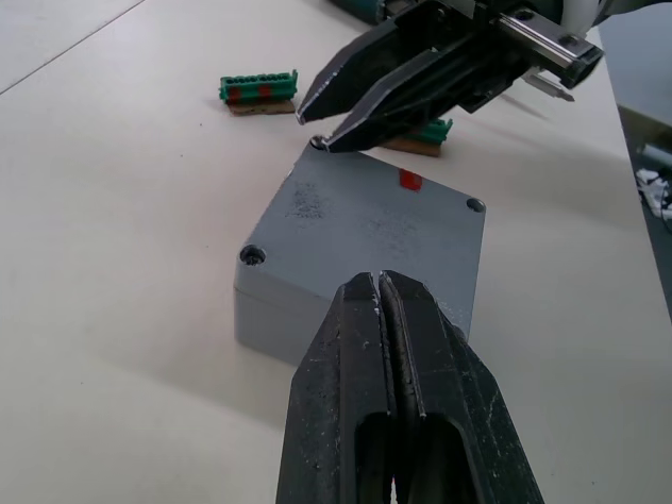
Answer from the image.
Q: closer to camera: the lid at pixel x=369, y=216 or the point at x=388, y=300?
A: Closer: the point at x=388, y=300
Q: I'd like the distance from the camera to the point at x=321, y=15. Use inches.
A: Estimated at 12.7 in.
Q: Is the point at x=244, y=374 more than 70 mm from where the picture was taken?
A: Yep
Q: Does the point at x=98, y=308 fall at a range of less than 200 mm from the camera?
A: Yep
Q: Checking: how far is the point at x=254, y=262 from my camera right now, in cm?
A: Roughly 12.1 cm from the viewpoint.
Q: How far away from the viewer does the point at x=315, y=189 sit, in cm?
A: 14.1 cm.
